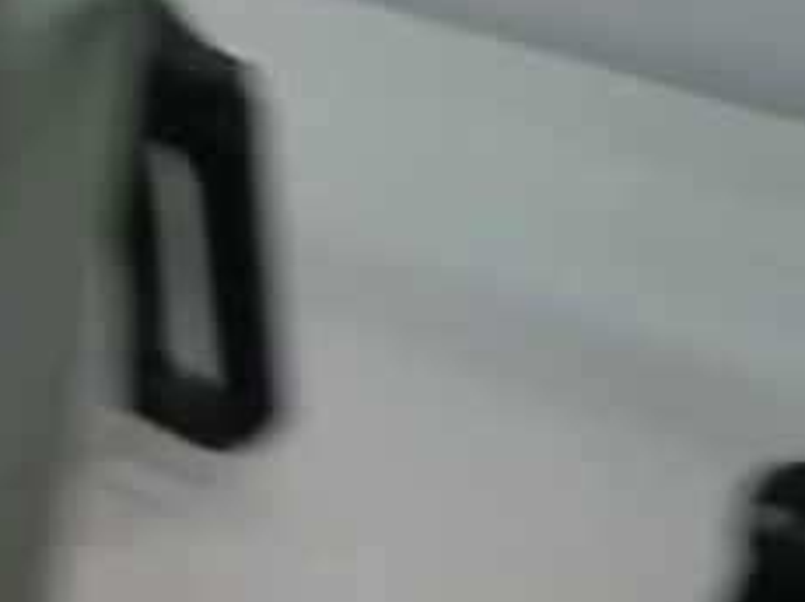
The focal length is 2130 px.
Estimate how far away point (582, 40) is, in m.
0.896
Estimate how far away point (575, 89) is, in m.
0.840
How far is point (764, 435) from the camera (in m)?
0.595
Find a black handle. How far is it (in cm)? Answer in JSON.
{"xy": [197, 120], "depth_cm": 46.8}
